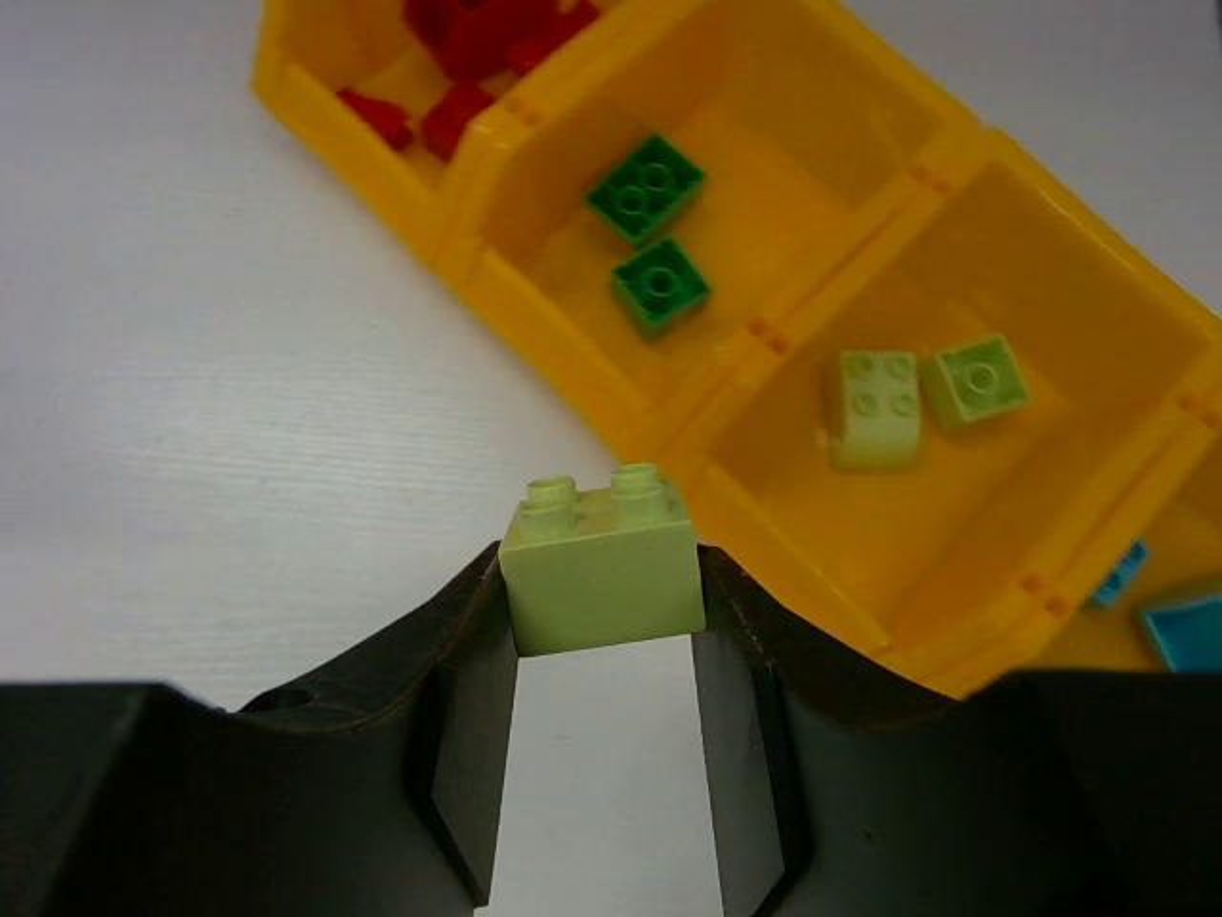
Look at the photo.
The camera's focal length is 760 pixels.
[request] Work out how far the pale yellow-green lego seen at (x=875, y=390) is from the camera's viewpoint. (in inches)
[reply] 12.1 inches.
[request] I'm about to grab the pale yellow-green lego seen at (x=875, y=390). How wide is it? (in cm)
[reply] 3.5 centimetres.
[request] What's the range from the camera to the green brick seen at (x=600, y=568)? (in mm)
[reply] 121 millimetres.
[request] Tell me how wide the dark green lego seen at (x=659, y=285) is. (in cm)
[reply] 3.4 centimetres.
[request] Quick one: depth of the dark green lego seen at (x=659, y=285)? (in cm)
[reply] 31.9 centimetres.
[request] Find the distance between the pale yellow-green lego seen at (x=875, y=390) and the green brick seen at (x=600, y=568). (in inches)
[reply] 8.7 inches.
